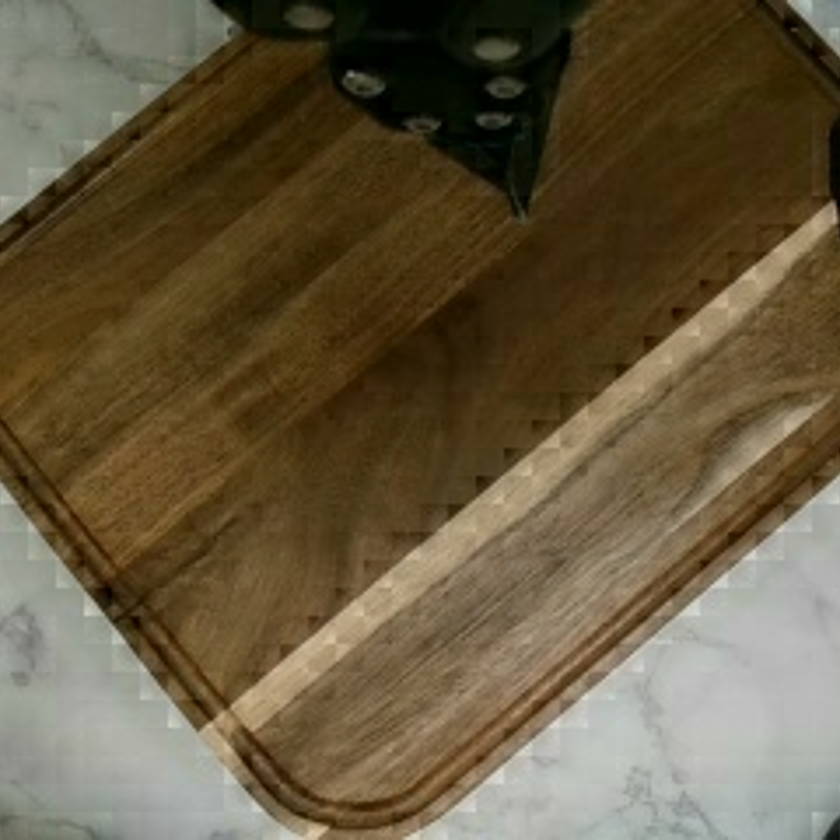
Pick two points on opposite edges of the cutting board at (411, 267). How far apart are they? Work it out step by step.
Real size ≈ 31.1 cm
Edge pixels: (226, 51), (691, 593)
Size in pixels = sqrt((691 - 226)^2 + (593 - 51)^2) = 714 px
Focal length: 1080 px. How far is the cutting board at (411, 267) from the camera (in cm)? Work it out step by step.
Depth = focal length * real size / size in pixels = 1080 * 31.1 / 714 = 47.0 cm
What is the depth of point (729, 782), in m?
0.450
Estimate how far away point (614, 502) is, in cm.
45.2
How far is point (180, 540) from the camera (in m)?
0.452
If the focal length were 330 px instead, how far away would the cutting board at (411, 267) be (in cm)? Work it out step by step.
Depth = focal length * real size / size in pixels = 330 * 31.1 / 714 = 14.4 cm
